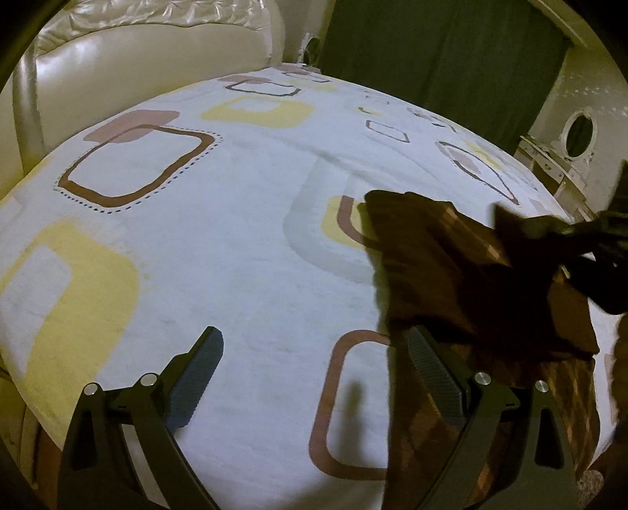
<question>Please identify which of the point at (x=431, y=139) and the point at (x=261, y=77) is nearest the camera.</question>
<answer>the point at (x=431, y=139)</answer>
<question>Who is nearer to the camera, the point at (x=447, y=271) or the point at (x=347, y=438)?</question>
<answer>the point at (x=347, y=438)</answer>
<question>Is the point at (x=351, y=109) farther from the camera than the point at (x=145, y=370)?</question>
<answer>yes</answer>
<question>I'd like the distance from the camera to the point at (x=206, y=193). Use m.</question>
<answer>0.22 meters</answer>
